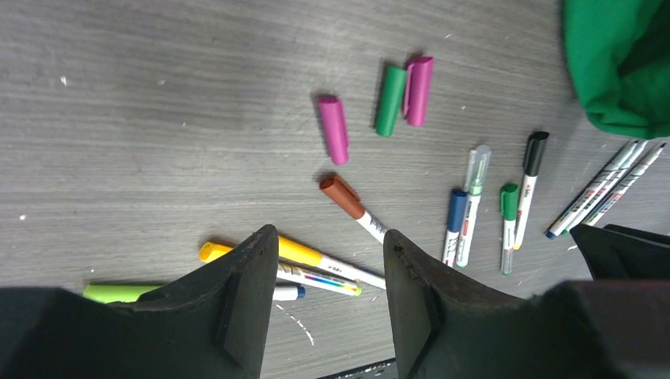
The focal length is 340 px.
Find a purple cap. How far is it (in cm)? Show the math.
Location: (419, 66)
Endpoints: (412, 125), (421, 56)
Apparent size = sqrt((421 - 412)^2 + (125 - 56)^2) = 70 px
True size ≈ 4.0 cm
Depth = focal length * true size / apparent size = 340 * 4.0 / 70 = 19.4 cm
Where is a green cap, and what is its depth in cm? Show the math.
Location: (397, 74)
Endpoints: (383, 136), (398, 67)
Apparent size = sqrt((398 - 383)^2 + (136 - 67)^2) = 71 px
True size ≈ 4.1 cm
Depth = focal length * true size / apparent size = 340 * 4.1 / 71 = 19.6 cm
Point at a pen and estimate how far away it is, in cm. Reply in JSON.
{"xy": [536, 145], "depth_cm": 28.0}
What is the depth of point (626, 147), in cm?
35.7
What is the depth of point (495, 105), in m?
0.25
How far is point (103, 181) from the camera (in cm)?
16.8
